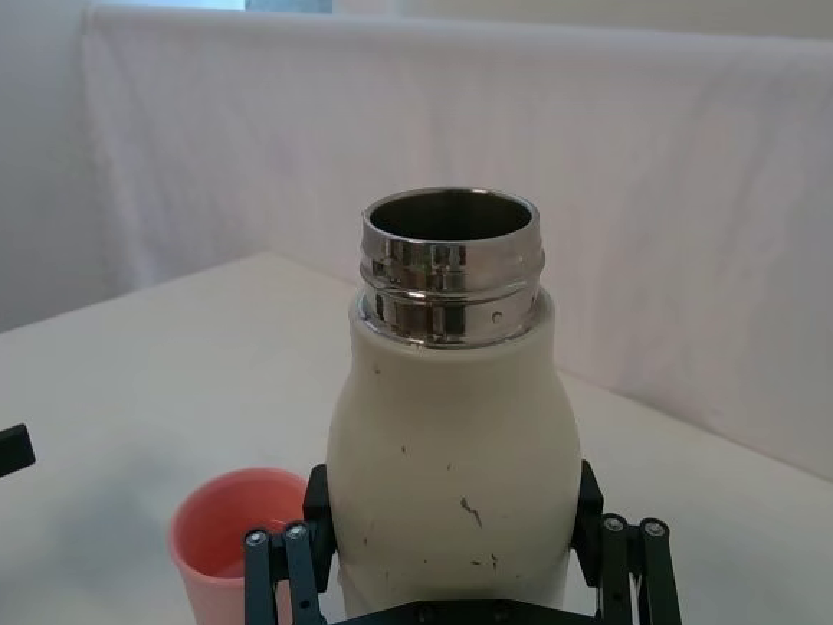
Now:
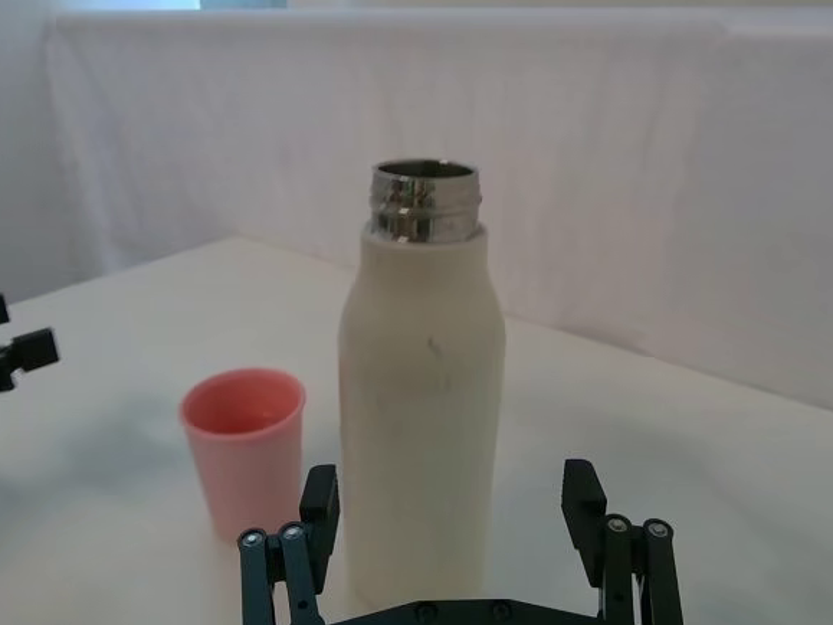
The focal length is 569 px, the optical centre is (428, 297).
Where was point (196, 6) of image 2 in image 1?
[239, 1]
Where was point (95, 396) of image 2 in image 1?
[97, 452]
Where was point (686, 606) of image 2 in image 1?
out of view
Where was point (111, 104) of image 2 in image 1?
[145, 105]
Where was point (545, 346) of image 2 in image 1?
[599, 413]
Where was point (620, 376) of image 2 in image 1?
[686, 461]
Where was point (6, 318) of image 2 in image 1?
out of view
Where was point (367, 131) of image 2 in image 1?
[411, 156]
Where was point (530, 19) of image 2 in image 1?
[606, 44]
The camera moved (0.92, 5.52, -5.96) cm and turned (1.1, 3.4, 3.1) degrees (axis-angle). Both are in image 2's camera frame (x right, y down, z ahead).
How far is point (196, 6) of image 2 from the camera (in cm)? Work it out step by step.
Match in image 1: (239, 1)
Lens distortion: small
Without the rotation = (239, 1) rotated by (-1.1, -3.4, -3.1) degrees = (187, 20)
Disparity in y = 20 - 6 = 14 px
Pixels from centre = 20 - 297 = -277 px
Depth = (focal length × move down - pixels from centre × move ahead) / disparity = (569 × 5.52 - (-277) × (-5.96)) / 14 = (3140.88 - 1650.92) / 14 = 1489.96 / 14 = 106.4 cm
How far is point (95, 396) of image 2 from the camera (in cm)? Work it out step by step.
Match in image 1: (97, 452)
Lens distortion: small
Without the rotation = (97, 452) rotated by (-1.1, -3.4, -3.1) degrees = (58, 489)
Disparity in y = 489 - 396 = 93 px
Pixels from centre = 489 - 297 = 192 px
Depth = (focal length × move down - pixels from centre × move ahead) / disparity = (569 × 5.52 - 192 × (-5.96)) / 93 = (3140.88 - (-1144.32)) / 93 = 4285.2 / 93 = 46.1 cm
